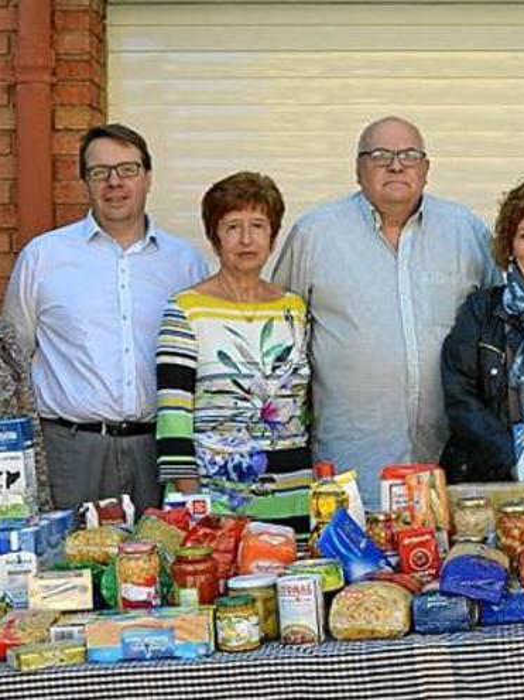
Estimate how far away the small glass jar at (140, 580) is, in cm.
276.2
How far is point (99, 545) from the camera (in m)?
2.963
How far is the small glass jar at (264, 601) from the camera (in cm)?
275.0
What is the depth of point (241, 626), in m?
2.670
